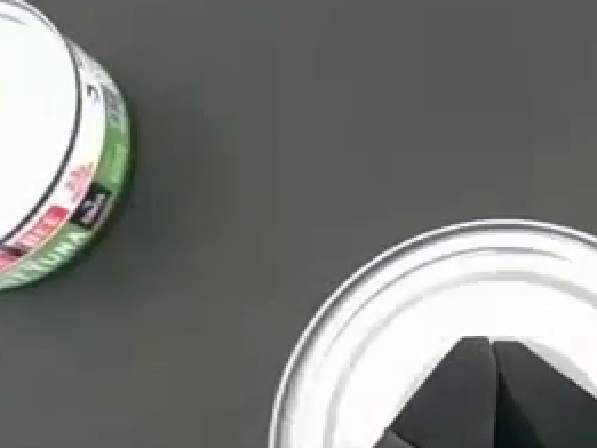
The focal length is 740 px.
Question: What is the distance between the camera and the point at x=371, y=222? Report lengths in cm. No need to be exact. Don't use digits.
Answer: Twenty-two centimetres.

Question: Hey, which is nearer the camera, the point at x=575, y=113 or the point at x=72, y=282?
Answer: The point at x=575, y=113.

Question: What's the camera's distance to the point at x=104, y=8? Report lengths in cm. No need to be exact. Don't use digits.
Answer: Twenty-seven centimetres.

Question: Does the point at x=129, y=49 fall at a range of less than 35 centimetres from the camera?
Answer: Yes.

